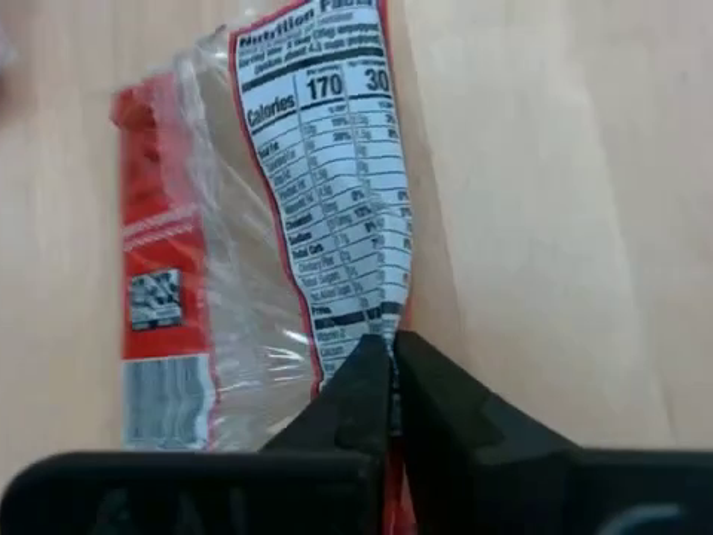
1. Camera distance of the nutrition panel near (361, 323)? Tell me briefly.
That's 4.3 in.
2. how far away is the spot at pixel (639, 155) from the camera in this shot
Tell me briefly.
Roughly 5.3 in.
3. Distance of the spot at pixel (633, 97) from the lens? Tell me briefly.
It's roughly 5.4 in from the lens.
4. I'd like the distance from the camera to the spot at pixel (170, 69). Tell me briefly.
The depth is 5.5 in.
5. At what distance from the camera does the spot at pixel (697, 312) appear? Tell me briefly.
4.9 in.
6. Compute the depth difference, the spot at pixel (116, 171) minus the spot at pixel (225, 413). Tell me briefly.
1.4 in.
